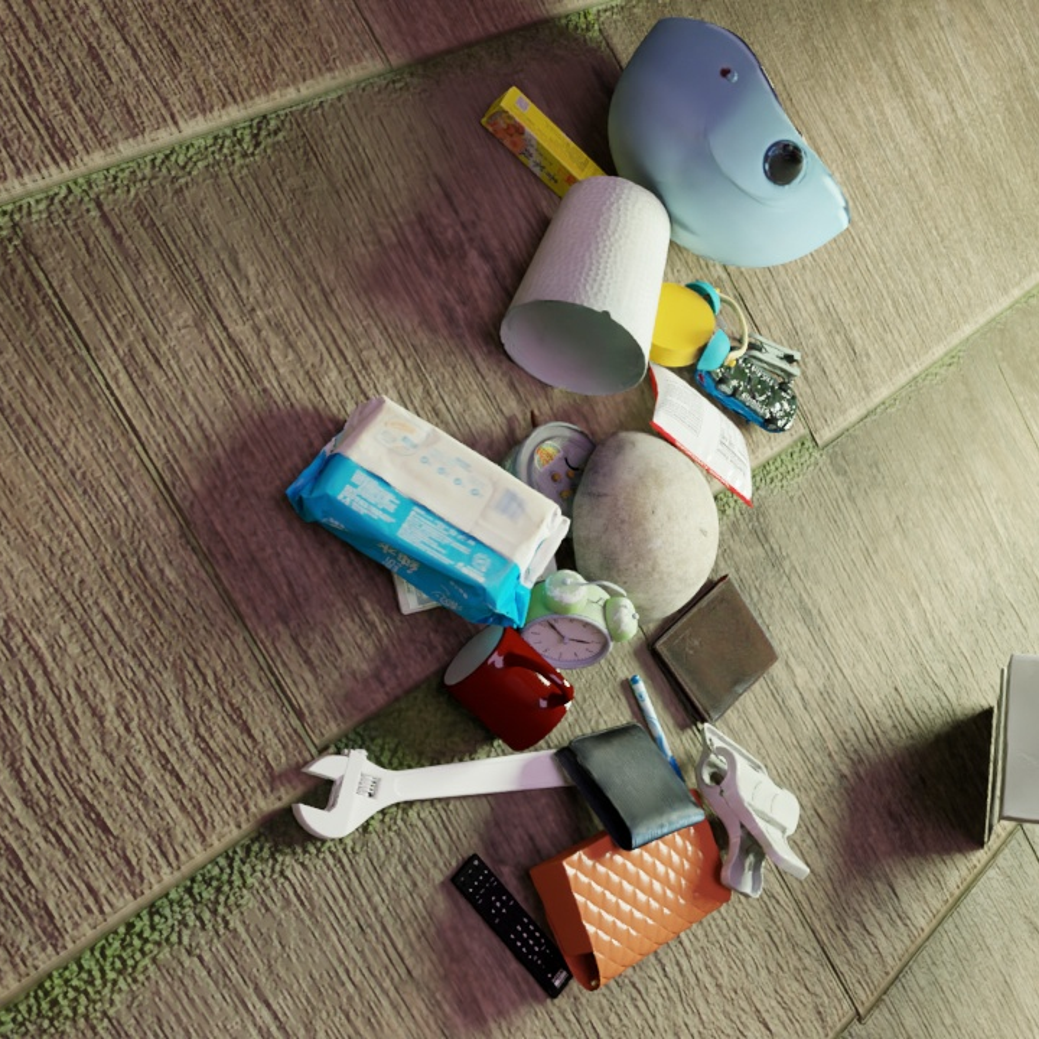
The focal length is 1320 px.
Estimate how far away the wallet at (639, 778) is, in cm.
113.2
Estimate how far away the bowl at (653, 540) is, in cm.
118.0
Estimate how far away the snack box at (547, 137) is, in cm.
124.9
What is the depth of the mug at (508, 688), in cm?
108.1
